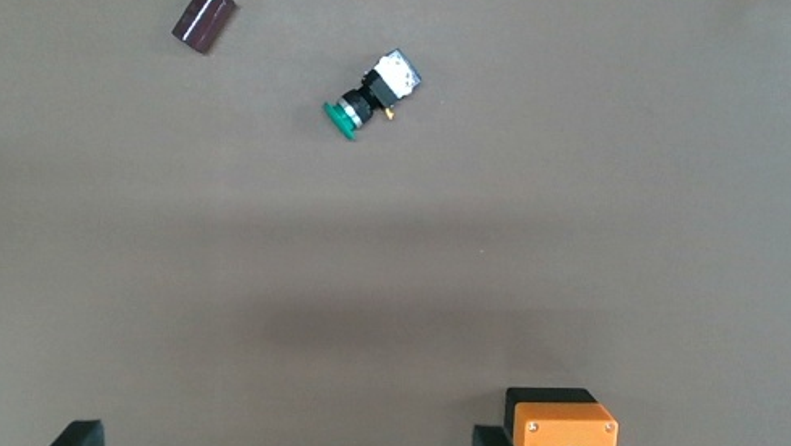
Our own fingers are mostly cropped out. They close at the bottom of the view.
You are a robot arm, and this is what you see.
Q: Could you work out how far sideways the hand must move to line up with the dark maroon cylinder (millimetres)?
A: 86 mm to the left.
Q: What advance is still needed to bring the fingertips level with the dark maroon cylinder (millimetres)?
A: That'd be 363 mm.
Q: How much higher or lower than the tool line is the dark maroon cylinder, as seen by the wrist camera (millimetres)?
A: A correction of 183 mm up.
